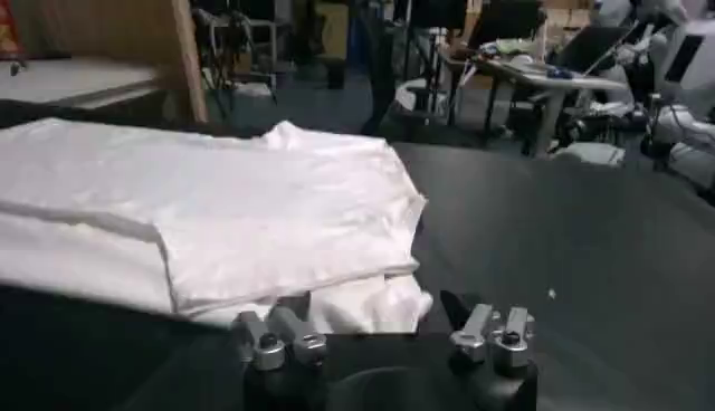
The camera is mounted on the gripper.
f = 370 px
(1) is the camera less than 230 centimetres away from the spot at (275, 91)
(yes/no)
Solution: No
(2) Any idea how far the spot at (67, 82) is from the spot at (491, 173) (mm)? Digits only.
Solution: 1063
